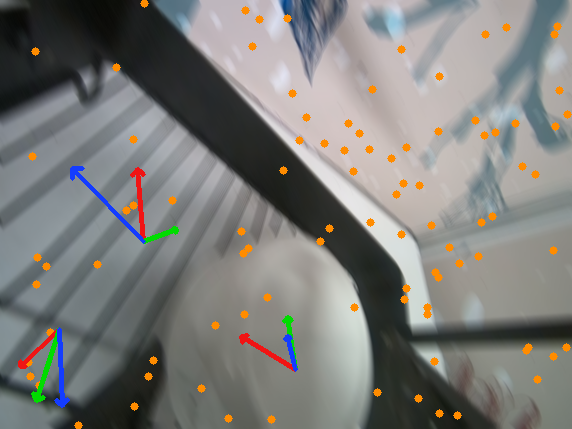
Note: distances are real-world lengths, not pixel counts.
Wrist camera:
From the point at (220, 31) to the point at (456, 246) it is 55.0 centimeters.
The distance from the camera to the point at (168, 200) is 15.9 centimeters.
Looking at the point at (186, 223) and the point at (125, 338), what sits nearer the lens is the point at (125, 338).
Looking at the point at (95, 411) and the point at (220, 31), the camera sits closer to the point at (95, 411).
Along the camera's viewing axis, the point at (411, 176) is 42.3 centimeters out.
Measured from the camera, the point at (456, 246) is 51.0 centimeters away.
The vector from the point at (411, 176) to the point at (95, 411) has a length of 46.2 centimeters.
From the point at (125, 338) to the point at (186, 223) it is 6.9 centimeters.
